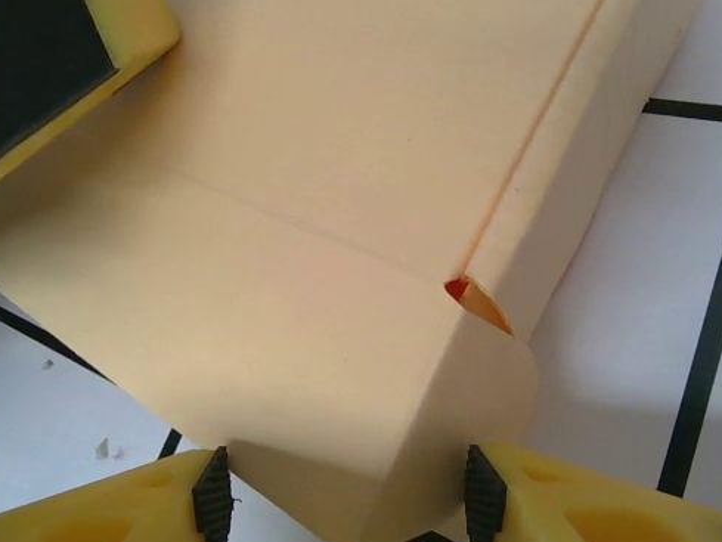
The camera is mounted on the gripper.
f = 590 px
i need the depth for the spot at pixel x=273, y=138
I'd say 107 mm.

i need the depth for the spot at pixel x=585, y=192
I'd say 107 mm.

i need the depth for the spot at pixel x=328, y=195
I'd say 98 mm.

